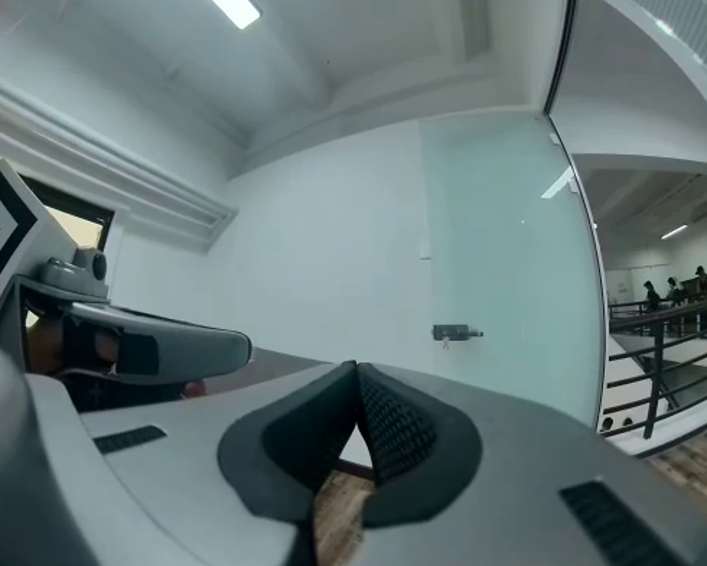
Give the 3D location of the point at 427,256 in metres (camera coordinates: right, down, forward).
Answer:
(0.472, -0.163, 1.344)

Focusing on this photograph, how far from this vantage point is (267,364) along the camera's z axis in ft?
4.34

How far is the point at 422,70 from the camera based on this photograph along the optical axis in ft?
5.48

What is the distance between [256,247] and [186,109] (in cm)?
206.3

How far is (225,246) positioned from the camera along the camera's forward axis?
2.23 metres

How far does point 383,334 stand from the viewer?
4.612 ft

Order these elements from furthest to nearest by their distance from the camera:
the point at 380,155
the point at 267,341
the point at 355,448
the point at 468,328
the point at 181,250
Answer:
the point at 181,250, the point at 267,341, the point at 380,155, the point at 355,448, the point at 468,328

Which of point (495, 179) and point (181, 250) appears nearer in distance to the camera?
point (495, 179)

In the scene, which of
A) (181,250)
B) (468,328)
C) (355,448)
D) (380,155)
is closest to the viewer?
(468,328)

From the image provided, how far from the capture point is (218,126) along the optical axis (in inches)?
86.37

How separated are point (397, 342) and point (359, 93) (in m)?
2.57

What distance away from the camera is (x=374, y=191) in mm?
1557

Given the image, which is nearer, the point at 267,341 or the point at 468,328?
the point at 468,328

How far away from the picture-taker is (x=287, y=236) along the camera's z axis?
6.065 ft

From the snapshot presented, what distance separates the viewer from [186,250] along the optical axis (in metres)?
2.19

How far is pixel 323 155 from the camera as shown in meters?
1.83

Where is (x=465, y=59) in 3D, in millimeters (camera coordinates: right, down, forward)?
(1230, -2361, 1491)

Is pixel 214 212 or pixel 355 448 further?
pixel 214 212

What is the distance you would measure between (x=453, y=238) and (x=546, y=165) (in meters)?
0.82

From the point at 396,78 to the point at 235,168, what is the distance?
2.36 m

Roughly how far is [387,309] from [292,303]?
774mm

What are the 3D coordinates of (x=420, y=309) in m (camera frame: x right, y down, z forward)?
(0.411, 0.169, 1.326)

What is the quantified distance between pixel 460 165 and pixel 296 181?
145.1cm
